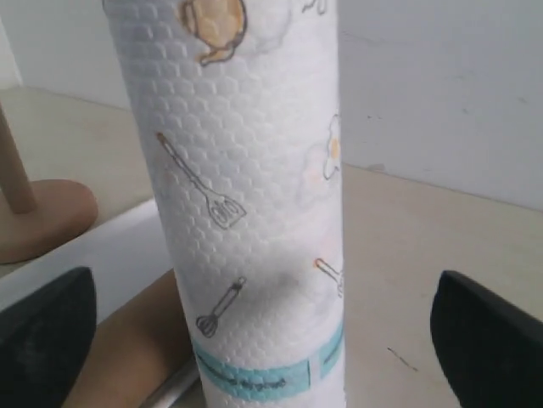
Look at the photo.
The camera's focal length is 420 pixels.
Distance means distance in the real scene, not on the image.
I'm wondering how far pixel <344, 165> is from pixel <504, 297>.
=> The Euclidean distance from pixel <504, 297> to pixel <344, 165> measures 0.260m.
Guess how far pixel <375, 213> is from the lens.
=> Pixel <375, 213> lies at roughly 0.432m from the camera.
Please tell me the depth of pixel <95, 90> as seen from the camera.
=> Looking through the camera, pixel <95, 90> is about 0.797m away.
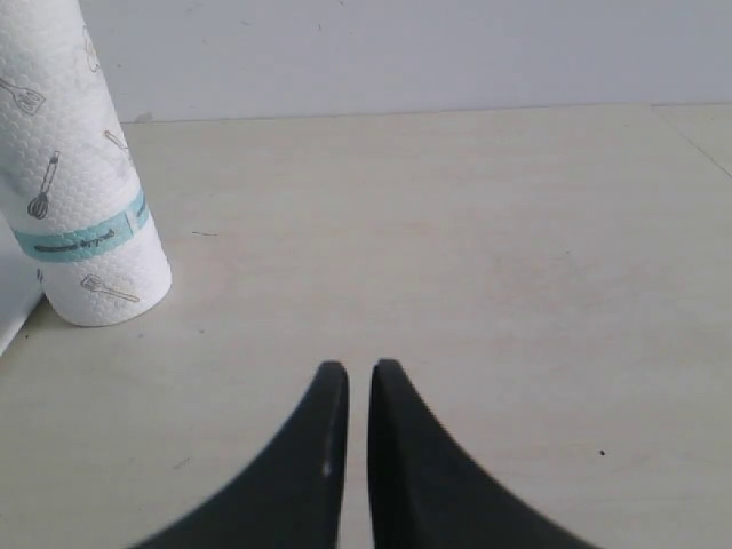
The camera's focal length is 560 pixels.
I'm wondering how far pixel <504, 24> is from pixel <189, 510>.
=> The Euclidean distance from pixel <189, 510> to pixel <504, 24> measures 0.549m.
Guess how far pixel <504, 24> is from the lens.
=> Pixel <504, 24> lies at roughly 0.608m from the camera.
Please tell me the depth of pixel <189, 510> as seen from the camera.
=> Looking through the camera, pixel <189, 510> is about 0.274m away.
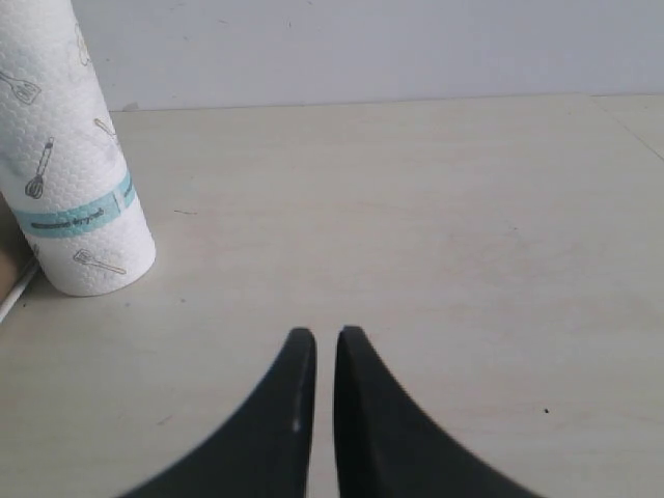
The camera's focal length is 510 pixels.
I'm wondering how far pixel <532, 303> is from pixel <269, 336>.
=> The Euclidean distance from pixel <269, 336> to pixel <532, 303> measures 0.184m.
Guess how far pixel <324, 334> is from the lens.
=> Pixel <324, 334> lies at roughly 0.343m from the camera.
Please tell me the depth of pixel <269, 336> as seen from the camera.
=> Looking through the camera, pixel <269, 336> is about 0.344m away.
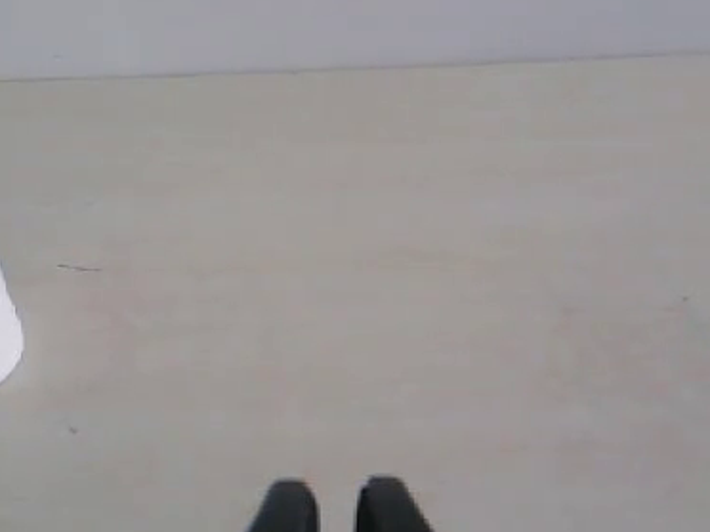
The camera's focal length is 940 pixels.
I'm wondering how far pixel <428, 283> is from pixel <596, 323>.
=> The Euclidean distance from pixel <596, 323> to pixel <428, 283> measures 0.080m.
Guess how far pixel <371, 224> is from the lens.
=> Pixel <371, 224> lies at roughly 0.499m from the camera.
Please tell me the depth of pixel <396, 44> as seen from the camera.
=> Looking through the camera, pixel <396, 44> is about 0.667m away.
